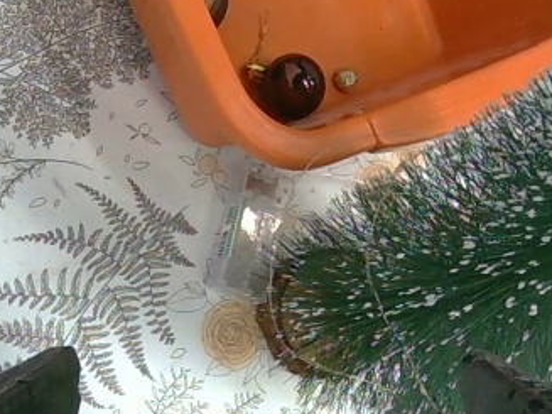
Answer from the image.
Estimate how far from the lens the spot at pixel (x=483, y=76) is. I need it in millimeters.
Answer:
It's roughly 357 millimeters from the lens.
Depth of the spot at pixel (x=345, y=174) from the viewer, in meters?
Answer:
Roughly 0.438 meters from the viewpoint.
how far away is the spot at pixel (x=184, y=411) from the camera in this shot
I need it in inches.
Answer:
About 14.0 inches from the camera.
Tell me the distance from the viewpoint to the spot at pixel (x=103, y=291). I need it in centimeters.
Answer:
About 34.6 centimeters.
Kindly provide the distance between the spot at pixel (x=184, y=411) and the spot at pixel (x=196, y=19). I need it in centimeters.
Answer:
approx 20.5 centimeters
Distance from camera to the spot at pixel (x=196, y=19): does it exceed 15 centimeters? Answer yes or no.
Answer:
Yes.
